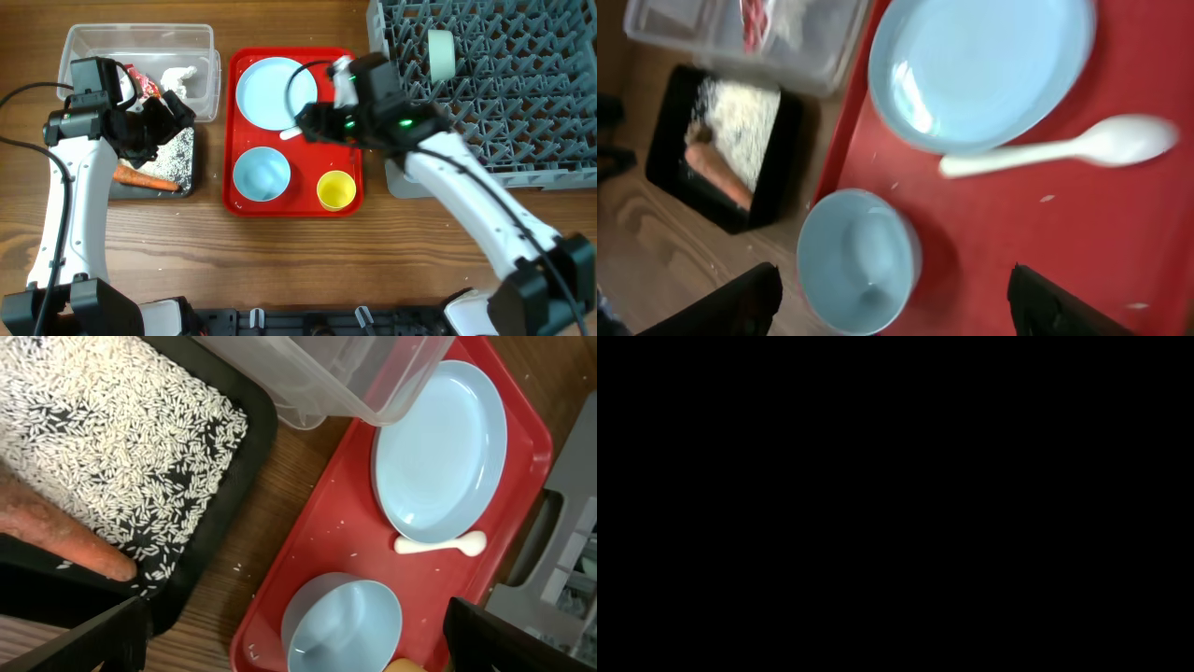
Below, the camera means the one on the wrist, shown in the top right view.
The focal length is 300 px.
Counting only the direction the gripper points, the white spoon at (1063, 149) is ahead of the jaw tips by 13.6 cm.
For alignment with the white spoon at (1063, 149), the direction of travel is right.
